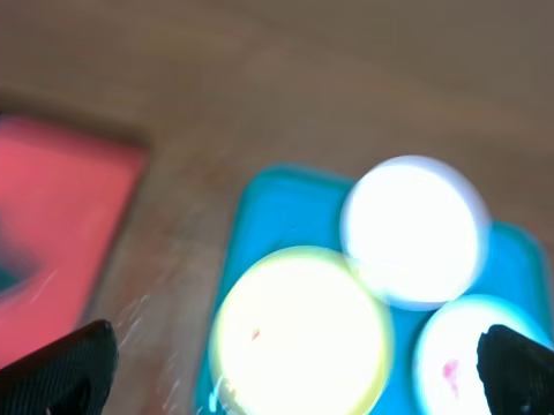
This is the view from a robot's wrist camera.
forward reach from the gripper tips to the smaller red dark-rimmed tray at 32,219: 27 centimetres
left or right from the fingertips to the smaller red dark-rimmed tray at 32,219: Left
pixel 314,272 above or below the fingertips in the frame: Above
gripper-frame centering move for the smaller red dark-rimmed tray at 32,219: 28 centimetres left, then 11 centimetres down
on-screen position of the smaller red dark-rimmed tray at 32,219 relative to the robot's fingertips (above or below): Above
